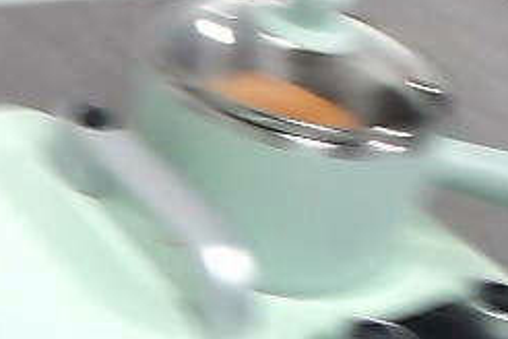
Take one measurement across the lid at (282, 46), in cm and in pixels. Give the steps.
Actual size ≈ 15.3 cm
Edges: (175, 0), (443, 115)
Size in the image = √((443 − 175)² + (115 − 0)²) = 292 px
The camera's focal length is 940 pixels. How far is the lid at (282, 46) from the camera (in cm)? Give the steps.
Depth = focal length × actual size ÷ size in the image = 940 × 15.3 ÷ 292 = 49.3 cm
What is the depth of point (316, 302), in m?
0.448
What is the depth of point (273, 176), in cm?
41.4
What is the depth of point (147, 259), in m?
0.393
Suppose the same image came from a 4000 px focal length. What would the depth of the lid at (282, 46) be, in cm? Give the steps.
Depth = focal length × actual size ÷ size in the image = 4000 × 15.3 ÷ 292 = 209.6 cm
